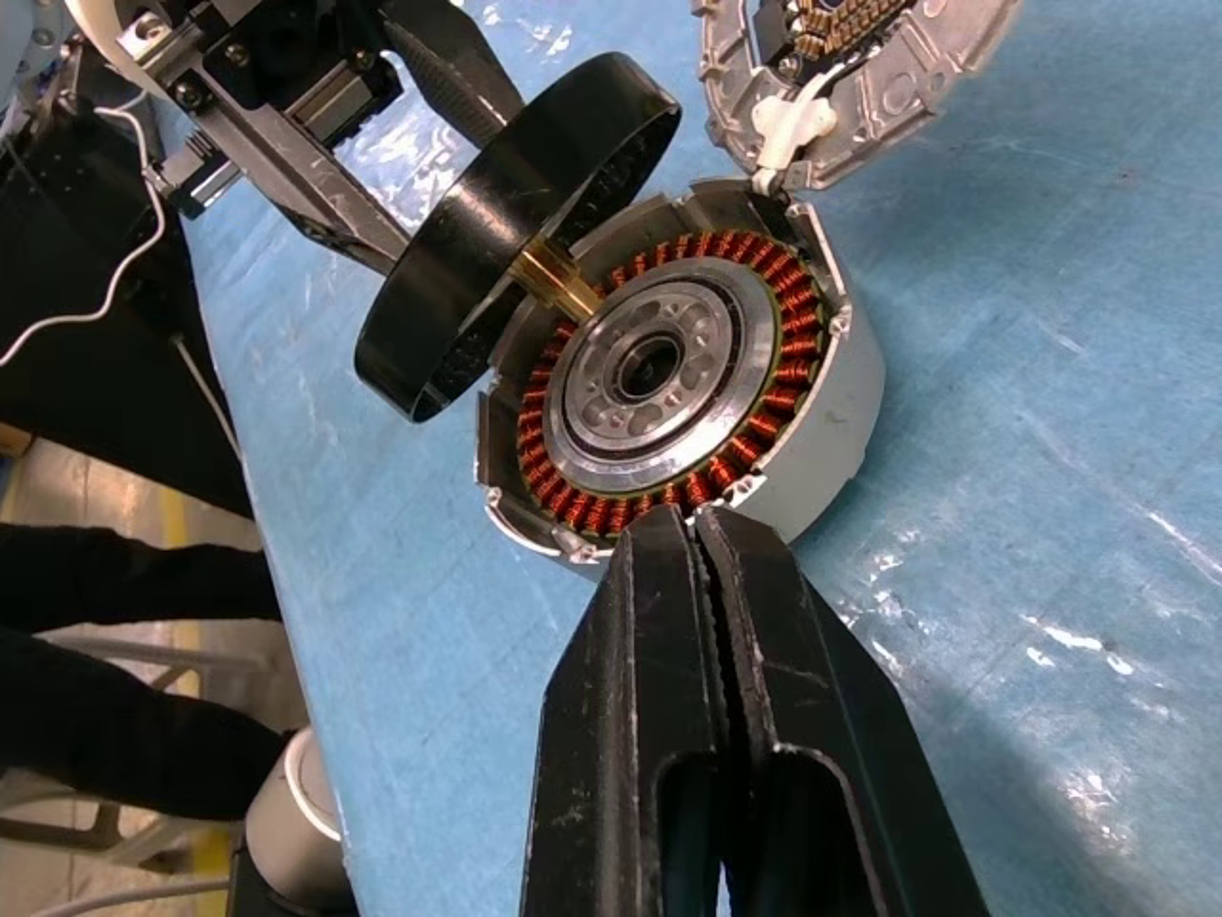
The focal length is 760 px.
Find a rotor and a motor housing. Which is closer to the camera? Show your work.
Rotor: at (518, 209), depth ≈ 11.7 cm
Motor housing: at (661, 373), depth ≈ 15.8 cm
Comparison: 11.7 < 15.8
Closer to the camera: rotor
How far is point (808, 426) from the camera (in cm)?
12.7
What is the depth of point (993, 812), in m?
0.11
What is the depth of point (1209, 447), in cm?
11.7
